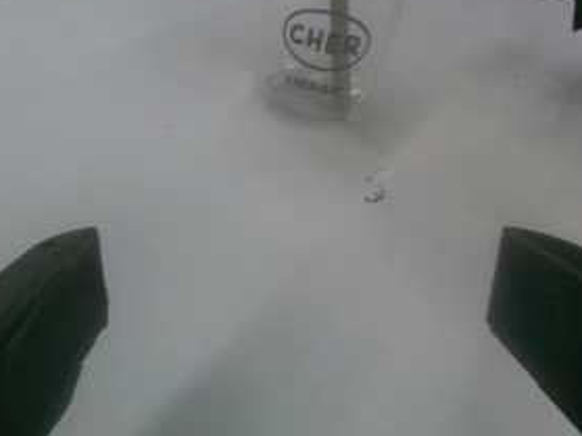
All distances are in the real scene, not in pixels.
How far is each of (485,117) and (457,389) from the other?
0.641ft

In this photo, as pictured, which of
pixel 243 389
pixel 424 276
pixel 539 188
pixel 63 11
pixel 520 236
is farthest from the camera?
pixel 63 11

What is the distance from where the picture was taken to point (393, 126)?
0.908 ft

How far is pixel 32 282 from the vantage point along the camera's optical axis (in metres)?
0.068

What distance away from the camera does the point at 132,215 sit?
192mm

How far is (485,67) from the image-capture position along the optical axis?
0.353m

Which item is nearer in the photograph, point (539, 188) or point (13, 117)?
point (13, 117)

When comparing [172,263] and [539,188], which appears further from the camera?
[539,188]

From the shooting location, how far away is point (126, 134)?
228 mm

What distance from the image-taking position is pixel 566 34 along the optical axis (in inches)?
16.94

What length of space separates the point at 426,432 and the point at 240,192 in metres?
0.124

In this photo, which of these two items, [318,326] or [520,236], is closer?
[520,236]

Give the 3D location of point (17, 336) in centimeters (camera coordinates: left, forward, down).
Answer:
(3.9, 6.0, 1.7)

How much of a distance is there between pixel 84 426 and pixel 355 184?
16.1 cm

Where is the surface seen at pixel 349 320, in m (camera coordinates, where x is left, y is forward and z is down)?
(-0.022, 0.177, 0.039)

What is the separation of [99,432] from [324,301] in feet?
0.302

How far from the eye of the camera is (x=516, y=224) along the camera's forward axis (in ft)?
0.770

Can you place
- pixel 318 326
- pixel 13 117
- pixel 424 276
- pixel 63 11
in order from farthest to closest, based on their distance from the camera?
pixel 63 11 → pixel 13 117 → pixel 424 276 → pixel 318 326

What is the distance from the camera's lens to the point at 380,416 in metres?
0.153

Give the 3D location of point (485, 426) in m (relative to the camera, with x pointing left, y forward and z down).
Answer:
(-0.065, 0.158, 0.071)

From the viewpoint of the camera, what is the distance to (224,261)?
7.28 inches

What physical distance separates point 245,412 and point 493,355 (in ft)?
0.321

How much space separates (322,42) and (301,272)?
11.4 cm
